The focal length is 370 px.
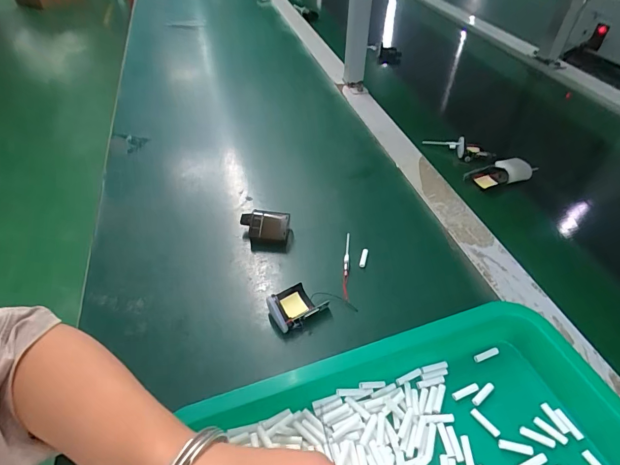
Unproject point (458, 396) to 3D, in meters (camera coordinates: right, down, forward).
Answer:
(0.118, 0.130, 0.296)

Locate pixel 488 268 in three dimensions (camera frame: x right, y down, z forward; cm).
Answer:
(19.1, 3.9, 39.6)

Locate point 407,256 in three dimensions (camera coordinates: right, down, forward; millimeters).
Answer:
(108, 27, 410)

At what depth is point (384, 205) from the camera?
47.1cm

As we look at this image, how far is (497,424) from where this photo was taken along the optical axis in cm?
28.1

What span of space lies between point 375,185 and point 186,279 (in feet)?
0.89

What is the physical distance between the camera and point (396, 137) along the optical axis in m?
0.57

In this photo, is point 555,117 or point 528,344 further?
point 555,117

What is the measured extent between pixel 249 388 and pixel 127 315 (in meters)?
0.15

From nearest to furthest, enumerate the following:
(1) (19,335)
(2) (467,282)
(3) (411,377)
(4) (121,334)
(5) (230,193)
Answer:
(1) (19,335) → (3) (411,377) → (4) (121,334) → (2) (467,282) → (5) (230,193)

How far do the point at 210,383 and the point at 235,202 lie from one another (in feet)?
0.74

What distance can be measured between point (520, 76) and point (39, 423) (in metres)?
0.99

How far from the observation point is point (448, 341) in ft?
1.02

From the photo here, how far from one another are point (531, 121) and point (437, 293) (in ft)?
2.36

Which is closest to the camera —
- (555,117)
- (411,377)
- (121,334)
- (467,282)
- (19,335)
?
(19,335)

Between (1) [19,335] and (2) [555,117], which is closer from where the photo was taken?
(1) [19,335]

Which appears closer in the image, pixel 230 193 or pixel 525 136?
pixel 230 193

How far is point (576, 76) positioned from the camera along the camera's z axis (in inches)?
31.79

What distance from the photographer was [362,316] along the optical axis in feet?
1.17

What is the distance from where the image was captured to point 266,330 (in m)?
0.34

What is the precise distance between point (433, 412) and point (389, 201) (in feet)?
0.85

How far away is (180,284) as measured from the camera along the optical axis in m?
0.38

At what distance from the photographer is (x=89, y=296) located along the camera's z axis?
36.1 centimetres
